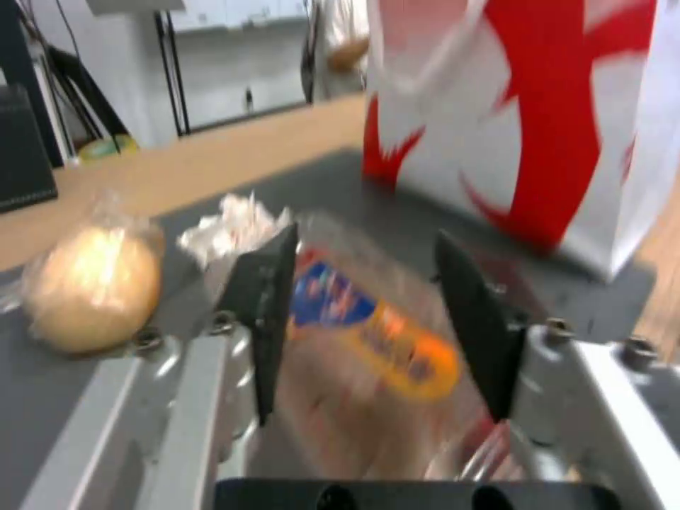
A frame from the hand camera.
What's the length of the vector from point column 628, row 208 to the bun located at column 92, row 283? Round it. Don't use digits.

thirty-eight centimetres

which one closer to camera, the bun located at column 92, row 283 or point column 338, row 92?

the bun located at column 92, row 283

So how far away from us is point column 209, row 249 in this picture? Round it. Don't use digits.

thirty centimetres

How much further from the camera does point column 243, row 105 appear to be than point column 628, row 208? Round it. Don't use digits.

two hundred sixty-eight centimetres

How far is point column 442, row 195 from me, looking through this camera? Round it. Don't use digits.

thirty-six centimetres

